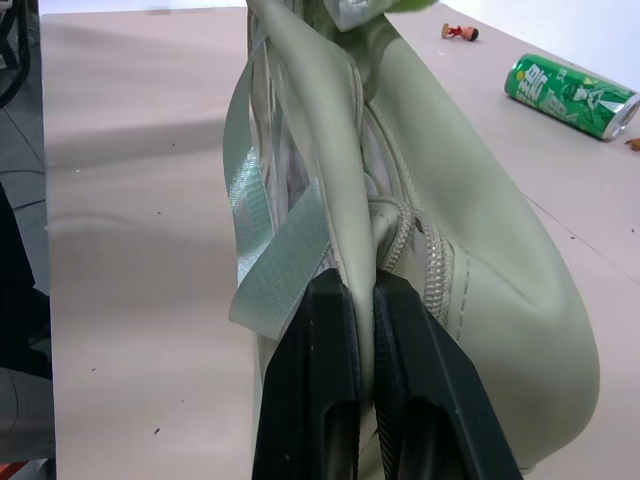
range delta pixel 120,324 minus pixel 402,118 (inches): 3.9
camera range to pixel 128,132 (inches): 14.5
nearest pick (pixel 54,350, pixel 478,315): pixel 478,315
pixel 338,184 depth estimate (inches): 3.7
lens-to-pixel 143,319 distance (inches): 9.1
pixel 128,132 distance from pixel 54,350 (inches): 9.0
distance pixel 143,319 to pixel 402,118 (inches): 7.3
